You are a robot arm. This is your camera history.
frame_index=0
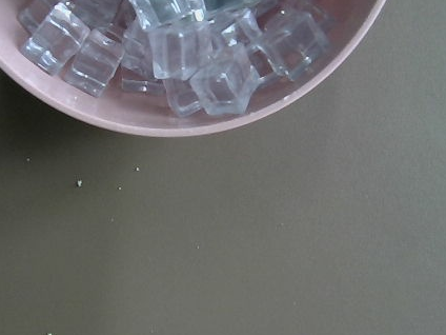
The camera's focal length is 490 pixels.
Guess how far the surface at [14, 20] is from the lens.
0.234 m
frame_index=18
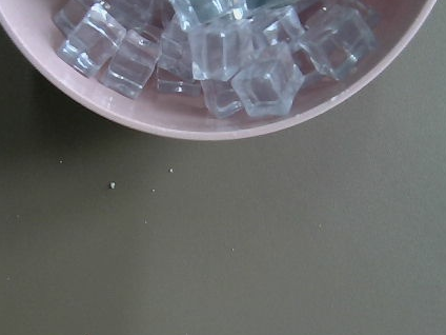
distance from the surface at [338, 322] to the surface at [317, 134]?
0.117 m
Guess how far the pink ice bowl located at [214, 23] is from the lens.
0.211 m
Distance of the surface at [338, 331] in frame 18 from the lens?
0.307 m
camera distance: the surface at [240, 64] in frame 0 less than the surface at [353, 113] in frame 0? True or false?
true
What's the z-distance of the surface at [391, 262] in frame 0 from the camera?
0.313 m
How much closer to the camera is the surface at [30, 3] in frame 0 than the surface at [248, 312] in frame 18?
0.055 m
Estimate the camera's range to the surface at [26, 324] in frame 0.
0.302 m
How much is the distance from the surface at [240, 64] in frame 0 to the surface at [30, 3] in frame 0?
0.120 m
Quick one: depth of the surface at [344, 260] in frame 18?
0.304 m
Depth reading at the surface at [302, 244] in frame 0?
0.309 m
